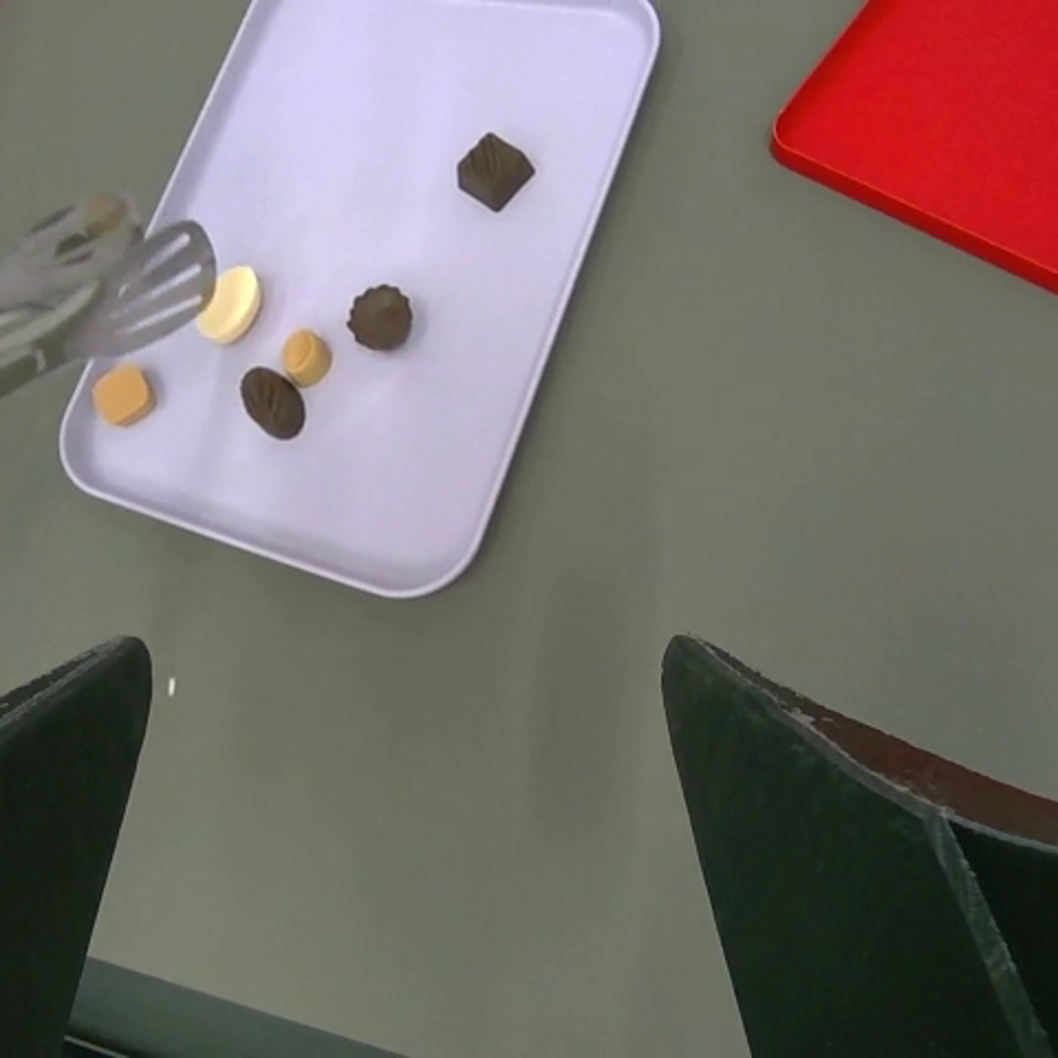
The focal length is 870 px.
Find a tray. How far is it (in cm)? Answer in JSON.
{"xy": [344, 111], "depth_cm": 43.6}
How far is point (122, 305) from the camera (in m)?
0.329
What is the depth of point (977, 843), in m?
0.067
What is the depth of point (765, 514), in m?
0.337
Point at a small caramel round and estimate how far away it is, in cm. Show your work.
Location: (124, 397)
Edge pixels: (96, 409), (149, 383)
Size in the image = √((149 − 96)² + (409 − 383)²) = 59 px
Real size ≈ 3.0 cm
Depth = focal length × real size / size in the image = 870 × 3.0 / 59 = 44.2 cm
